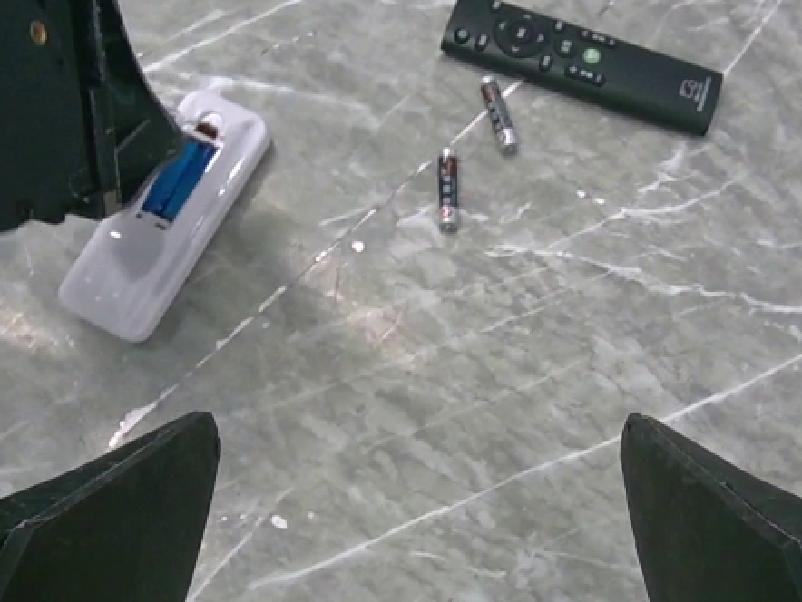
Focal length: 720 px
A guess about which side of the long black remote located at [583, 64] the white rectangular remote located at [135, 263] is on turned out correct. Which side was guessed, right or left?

Left.

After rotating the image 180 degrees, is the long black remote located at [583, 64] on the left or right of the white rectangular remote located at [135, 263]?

Left.

